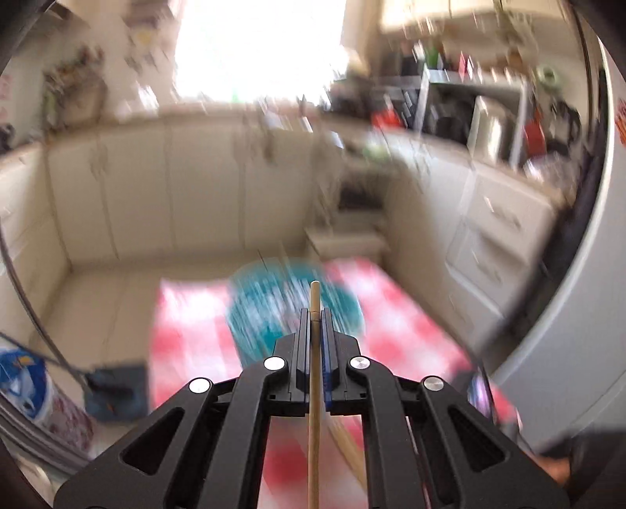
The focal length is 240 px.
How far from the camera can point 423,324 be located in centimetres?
43.7

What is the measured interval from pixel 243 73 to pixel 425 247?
5.232ft

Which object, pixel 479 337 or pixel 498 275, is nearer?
pixel 498 275

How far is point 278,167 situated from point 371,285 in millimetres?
839

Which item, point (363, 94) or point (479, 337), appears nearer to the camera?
point (479, 337)

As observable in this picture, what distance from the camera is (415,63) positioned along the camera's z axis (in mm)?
1063

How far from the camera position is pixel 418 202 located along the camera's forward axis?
42.25 inches

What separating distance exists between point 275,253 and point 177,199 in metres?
0.635

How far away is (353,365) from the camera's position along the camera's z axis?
0.079 m

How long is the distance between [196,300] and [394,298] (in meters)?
0.409

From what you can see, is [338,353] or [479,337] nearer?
[338,353]

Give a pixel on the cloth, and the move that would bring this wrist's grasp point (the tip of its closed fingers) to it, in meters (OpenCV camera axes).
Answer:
(391,321), offset (0.157, 0.097, 0.311)

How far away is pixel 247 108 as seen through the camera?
4.538ft

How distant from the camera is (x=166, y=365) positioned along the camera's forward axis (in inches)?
11.07

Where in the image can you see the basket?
[290, 305]

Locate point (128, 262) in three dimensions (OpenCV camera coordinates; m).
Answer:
(-1.017, 0.047, 1.054)

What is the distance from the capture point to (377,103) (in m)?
1.415

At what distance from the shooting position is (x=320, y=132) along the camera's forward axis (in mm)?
1109

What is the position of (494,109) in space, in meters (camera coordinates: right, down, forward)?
(0.832, -0.658, 0.701)
